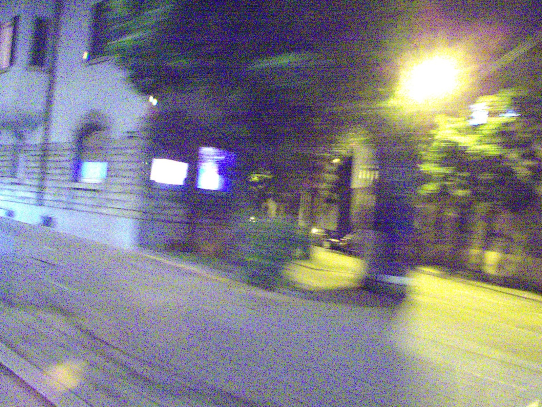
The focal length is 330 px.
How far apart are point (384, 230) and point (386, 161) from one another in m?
1.64

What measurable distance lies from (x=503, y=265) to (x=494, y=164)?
22.5ft

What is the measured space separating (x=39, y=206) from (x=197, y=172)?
224 inches

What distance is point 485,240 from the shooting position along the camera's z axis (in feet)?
60.9

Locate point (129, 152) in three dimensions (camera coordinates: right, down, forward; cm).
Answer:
(-369, -128, 876)

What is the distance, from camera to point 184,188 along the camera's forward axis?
31.3ft

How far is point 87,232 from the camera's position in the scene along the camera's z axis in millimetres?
9340

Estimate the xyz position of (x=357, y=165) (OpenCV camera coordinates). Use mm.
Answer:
(7671, -3185, 29661)

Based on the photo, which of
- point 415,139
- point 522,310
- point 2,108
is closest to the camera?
point 415,139

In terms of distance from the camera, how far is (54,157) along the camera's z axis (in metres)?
10.7

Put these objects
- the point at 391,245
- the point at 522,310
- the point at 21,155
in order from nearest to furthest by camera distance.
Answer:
the point at 391,245
the point at 522,310
the point at 21,155

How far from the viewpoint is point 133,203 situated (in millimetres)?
8479

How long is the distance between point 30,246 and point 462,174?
17.0 m

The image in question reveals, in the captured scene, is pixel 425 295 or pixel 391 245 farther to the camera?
pixel 425 295

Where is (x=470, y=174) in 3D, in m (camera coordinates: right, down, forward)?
(8.68, -1.19, 14.64)

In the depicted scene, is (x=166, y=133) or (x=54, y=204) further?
(x=54, y=204)

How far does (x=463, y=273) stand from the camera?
53.9 feet

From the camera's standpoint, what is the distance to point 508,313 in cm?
885

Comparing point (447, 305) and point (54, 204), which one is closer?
point (447, 305)

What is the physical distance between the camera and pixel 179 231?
9093mm

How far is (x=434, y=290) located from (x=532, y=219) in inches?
363

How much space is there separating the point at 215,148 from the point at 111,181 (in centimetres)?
301

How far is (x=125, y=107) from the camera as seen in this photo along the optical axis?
9007 millimetres
